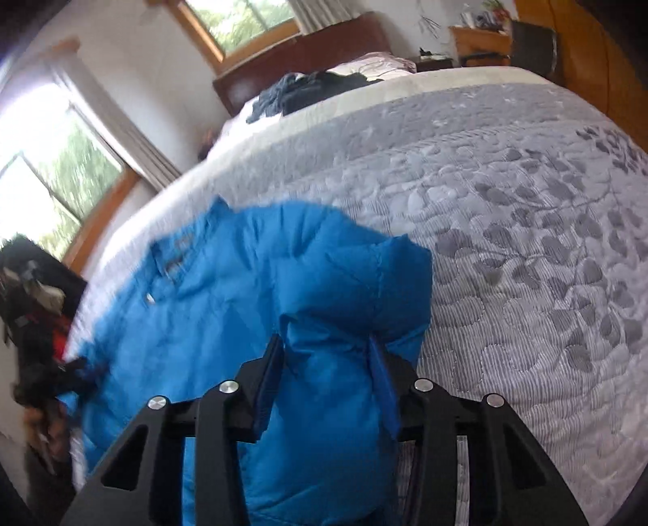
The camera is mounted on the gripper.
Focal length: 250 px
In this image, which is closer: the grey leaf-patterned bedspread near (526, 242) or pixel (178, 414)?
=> Pixel (178, 414).
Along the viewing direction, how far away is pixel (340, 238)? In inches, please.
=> About 5.9 inches.
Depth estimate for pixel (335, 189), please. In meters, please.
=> About 0.225 meters.
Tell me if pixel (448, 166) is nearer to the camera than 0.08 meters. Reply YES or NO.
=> NO.
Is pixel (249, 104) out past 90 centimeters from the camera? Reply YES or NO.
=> YES.
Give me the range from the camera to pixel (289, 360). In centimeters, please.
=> About 11.1 centimeters.
